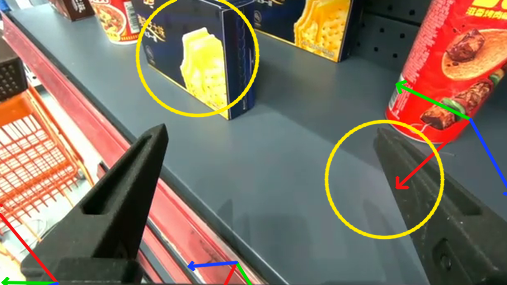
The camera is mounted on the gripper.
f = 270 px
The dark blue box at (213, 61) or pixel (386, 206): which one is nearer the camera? pixel (386, 206)
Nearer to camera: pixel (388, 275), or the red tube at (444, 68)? pixel (388, 275)
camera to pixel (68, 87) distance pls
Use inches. 12.5 inches
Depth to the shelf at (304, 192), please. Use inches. 8.7 inches
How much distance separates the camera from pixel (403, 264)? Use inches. 7.1 inches
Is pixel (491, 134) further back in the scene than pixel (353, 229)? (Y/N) Y
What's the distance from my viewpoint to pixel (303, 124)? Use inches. 10.9 inches
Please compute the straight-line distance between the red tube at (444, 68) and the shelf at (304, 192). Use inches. 5.7 inches
